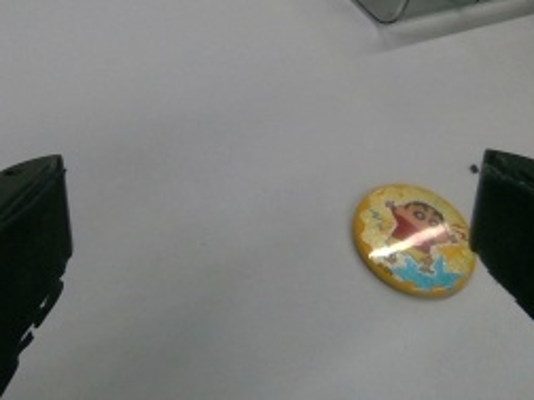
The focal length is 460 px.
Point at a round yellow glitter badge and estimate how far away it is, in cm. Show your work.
Location: (412, 229)
Edges: (356, 211), (473, 270)
Size in the image = sqrt((473 - 356)**2 + (270 - 211)**2) = 131 px
True size ~ 4.5 cm
Depth = focal length * true size / size in the image = 460 * 4.5 / 131 = 15.8 cm
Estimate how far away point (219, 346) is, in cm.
14.1
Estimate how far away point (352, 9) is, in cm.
26.4
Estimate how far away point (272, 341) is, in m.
0.14
